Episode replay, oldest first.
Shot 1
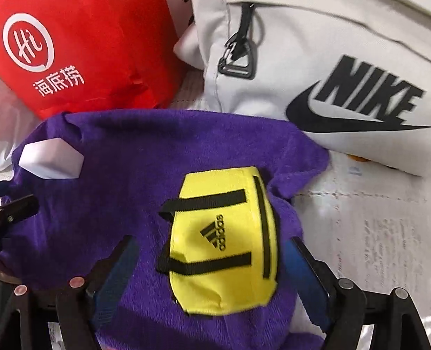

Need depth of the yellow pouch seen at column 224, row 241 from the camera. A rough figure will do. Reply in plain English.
The yellow pouch seen at column 224, row 241 sits about 6 in away.
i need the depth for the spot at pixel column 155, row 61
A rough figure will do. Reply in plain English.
Around 8 in.
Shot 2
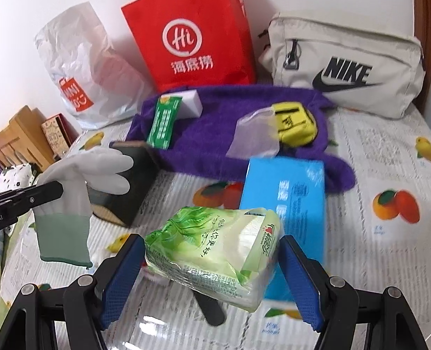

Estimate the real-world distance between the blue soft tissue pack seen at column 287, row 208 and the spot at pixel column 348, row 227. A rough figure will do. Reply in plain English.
My estimate is 4 in.
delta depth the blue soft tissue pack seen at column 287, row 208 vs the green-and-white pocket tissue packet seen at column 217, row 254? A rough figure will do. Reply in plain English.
Around 3 in, I think.
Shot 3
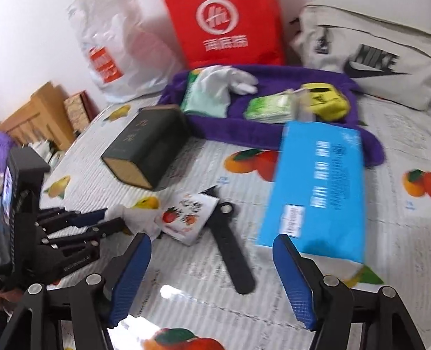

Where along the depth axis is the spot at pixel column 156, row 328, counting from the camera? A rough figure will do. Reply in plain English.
That's 7 in.
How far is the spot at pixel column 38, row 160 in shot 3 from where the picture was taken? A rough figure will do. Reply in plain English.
5 in or so.
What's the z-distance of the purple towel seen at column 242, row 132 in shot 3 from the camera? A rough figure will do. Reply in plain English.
12 in from the camera.
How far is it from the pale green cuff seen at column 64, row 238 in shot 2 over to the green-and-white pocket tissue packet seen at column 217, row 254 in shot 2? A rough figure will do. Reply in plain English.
Around 7 in.
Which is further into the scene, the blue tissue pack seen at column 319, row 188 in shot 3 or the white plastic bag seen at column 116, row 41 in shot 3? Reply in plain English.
That's the white plastic bag.
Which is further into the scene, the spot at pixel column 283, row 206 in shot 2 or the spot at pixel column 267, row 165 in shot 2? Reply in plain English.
the spot at pixel column 267, row 165 in shot 2
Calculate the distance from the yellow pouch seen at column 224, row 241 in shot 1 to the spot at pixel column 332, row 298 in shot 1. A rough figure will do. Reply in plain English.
approx 4 in
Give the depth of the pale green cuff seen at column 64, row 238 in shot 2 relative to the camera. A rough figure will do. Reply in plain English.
7 in.
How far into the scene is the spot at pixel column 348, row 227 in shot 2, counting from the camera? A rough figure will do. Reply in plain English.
Maybe 9 in.
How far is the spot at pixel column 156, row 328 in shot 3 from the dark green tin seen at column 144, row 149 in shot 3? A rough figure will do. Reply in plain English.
The distance is about 8 in.
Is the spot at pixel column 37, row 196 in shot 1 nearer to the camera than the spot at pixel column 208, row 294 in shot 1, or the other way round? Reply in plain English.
The nearer one is the spot at pixel column 208, row 294 in shot 1.
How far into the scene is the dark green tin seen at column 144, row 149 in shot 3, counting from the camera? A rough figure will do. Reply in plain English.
Its depth is about 10 in.
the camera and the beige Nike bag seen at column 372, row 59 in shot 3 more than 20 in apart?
no
